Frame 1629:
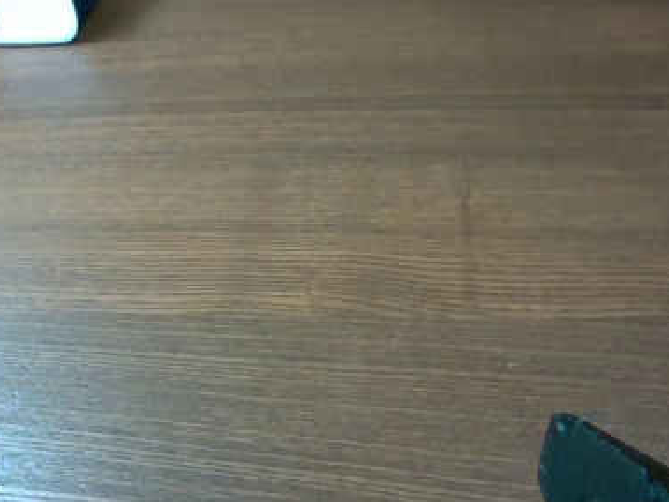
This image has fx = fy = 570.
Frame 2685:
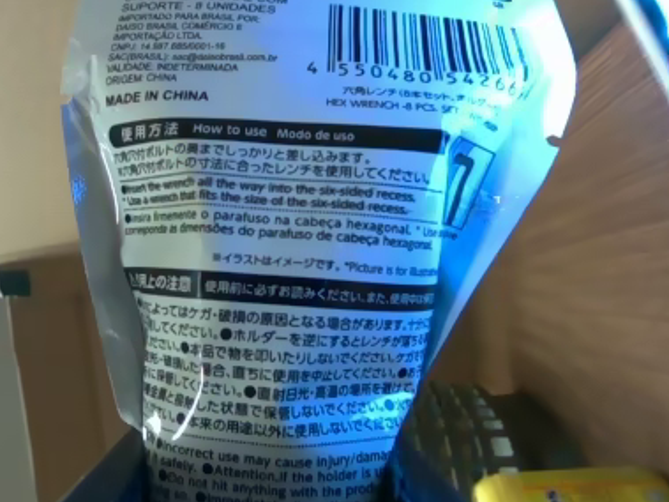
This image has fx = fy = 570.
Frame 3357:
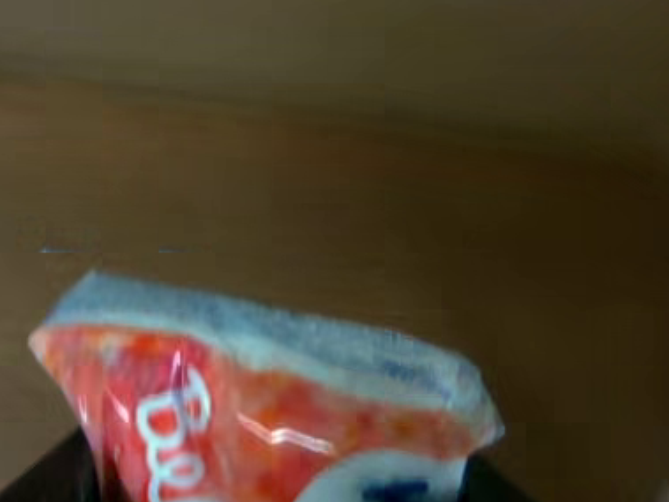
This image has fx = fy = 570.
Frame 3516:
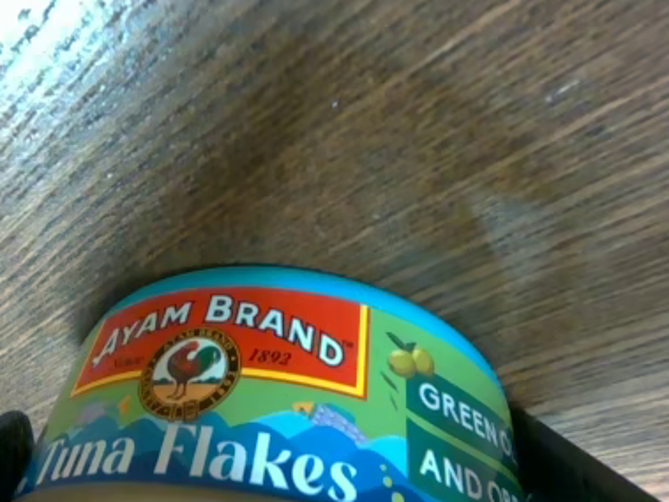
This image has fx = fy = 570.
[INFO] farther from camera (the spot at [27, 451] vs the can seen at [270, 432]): the spot at [27, 451]
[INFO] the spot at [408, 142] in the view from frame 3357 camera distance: 0.475 meters
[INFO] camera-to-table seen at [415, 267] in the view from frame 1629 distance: 0.278 meters
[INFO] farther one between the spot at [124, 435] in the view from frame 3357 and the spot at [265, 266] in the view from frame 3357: the spot at [265, 266] in the view from frame 3357
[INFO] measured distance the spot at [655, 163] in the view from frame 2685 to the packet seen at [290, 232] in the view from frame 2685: 0.259 meters
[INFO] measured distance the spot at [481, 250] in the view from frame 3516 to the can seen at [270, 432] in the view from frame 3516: 0.033 meters
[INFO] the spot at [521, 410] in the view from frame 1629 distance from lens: 0.234 meters
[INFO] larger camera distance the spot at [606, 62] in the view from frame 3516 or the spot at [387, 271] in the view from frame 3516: the spot at [387, 271] in the view from frame 3516
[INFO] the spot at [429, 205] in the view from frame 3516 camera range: 0.069 meters
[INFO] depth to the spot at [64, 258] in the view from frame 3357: 0.326 meters
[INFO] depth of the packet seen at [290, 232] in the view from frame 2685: 0.075 meters
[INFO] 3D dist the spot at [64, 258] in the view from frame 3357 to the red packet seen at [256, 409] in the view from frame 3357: 0.285 meters
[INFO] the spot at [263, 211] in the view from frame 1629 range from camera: 0.304 meters
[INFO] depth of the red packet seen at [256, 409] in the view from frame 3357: 0.085 meters
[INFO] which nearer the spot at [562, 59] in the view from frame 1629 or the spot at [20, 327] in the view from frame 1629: the spot at [20, 327] in the view from frame 1629
